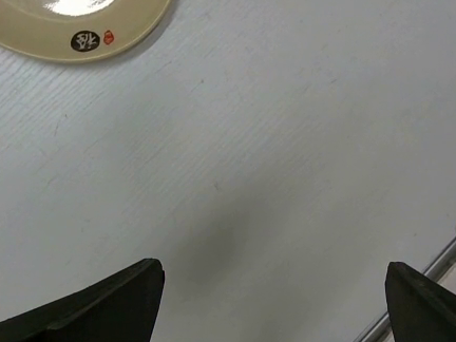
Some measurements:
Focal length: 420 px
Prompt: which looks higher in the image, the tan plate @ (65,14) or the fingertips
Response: The tan plate @ (65,14).

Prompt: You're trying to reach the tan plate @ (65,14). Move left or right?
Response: Left.

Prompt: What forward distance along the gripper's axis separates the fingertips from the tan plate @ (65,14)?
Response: Around 18.7 centimeters.

